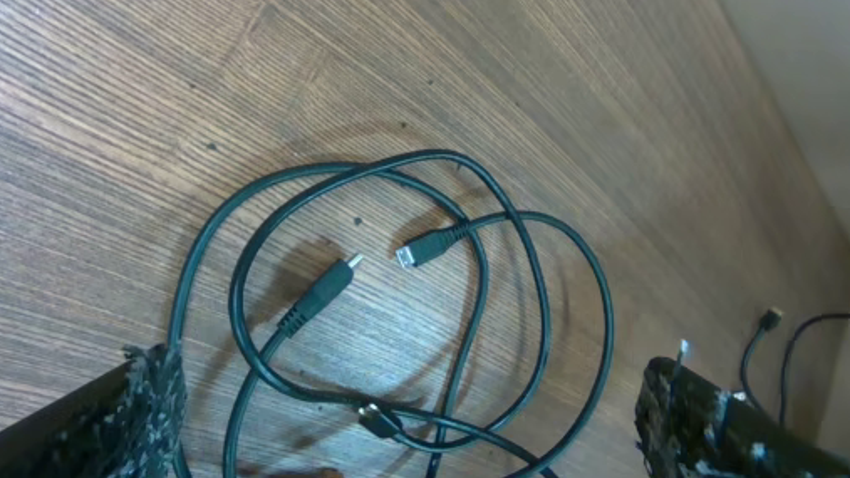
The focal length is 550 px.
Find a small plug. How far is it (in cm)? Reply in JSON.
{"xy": [336, 279], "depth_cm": 27.0}
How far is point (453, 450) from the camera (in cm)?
32.9
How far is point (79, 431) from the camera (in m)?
0.067
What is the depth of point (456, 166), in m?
0.322
